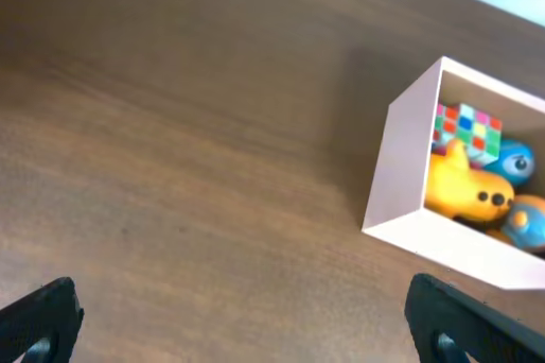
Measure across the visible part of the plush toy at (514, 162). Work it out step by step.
True size ~ 4.2 cm
Edges: (499, 154), (532, 172)
Size in pixels = sqrt((532 - 499)**2 + (172 - 154)**2) = 38 px
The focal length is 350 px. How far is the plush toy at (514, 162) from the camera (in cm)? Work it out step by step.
Depth = focal length * true size / size in pixels = 350 * 4.2 / 38 = 38.7 cm
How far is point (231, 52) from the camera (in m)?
0.444
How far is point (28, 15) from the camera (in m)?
0.409
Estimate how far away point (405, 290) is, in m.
0.377
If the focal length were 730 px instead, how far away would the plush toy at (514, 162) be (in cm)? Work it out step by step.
Depth = focal length * true size / size in pixels = 730 * 4.2 / 38 = 80.7 cm
